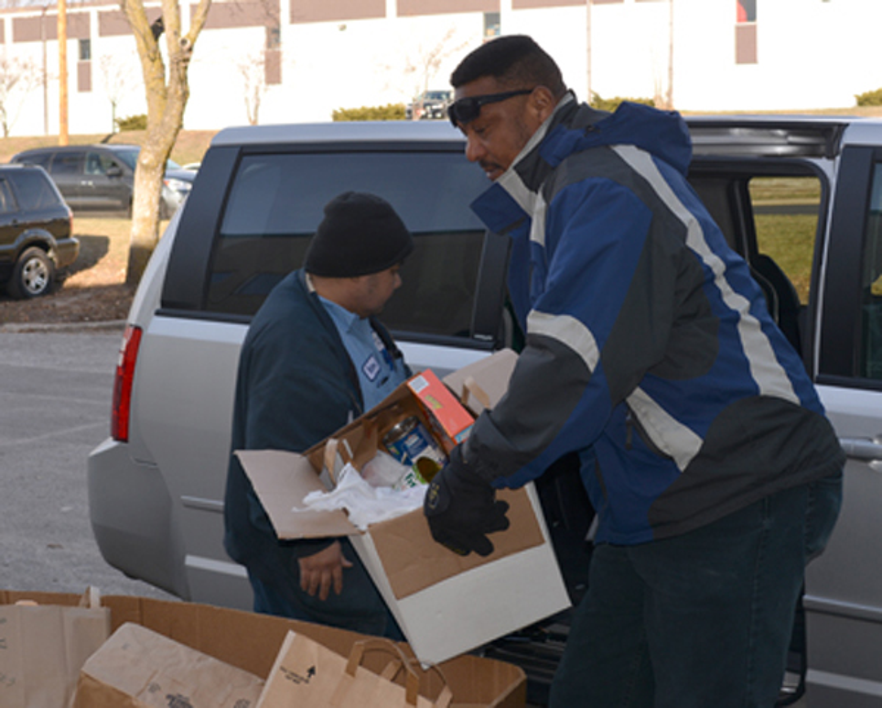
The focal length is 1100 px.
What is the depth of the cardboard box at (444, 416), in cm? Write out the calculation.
Edges: (422, 371), (463, 440)
Real size ≈ 17.3 cm
Size in the image = √((463 - 422)² + (440 - 371)²) = 80 px
Distance from the camera = focal length · real size / size in the image = 1100 · 17.3 / 80 = 237.9 cm
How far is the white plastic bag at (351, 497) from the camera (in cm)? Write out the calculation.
Edges: (292, 510), (426, 485)
Real size ≈ 28.0 cm
Size in the image = √((426 - 292)² + (510 - 485)²) = 136 px
Distance from the camera = focal length · real size / size in the image = 1100 · 28.0 / 136 = 226.5 cm
